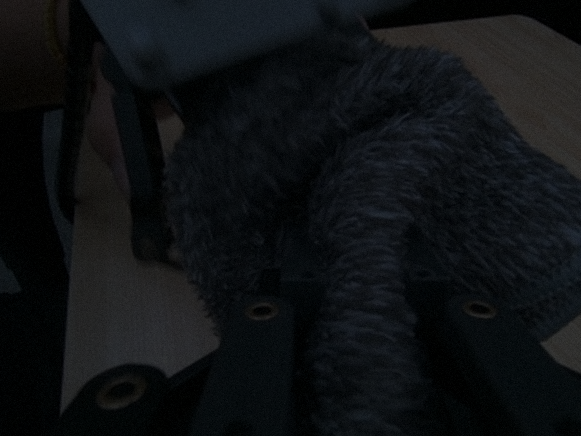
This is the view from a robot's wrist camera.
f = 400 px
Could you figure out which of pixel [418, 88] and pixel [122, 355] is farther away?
pixel [122, 355]
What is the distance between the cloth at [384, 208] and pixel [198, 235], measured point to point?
~4.3 centimetres
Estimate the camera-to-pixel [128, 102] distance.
~11.7 centimetres
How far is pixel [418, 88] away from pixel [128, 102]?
~8.2 centimetres
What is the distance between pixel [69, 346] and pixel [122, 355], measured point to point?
~3.0 centimetres
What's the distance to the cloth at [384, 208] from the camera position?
~8.4 centimetres
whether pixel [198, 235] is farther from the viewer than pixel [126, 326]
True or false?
false
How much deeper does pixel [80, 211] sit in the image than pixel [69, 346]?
~6.8 centimetres
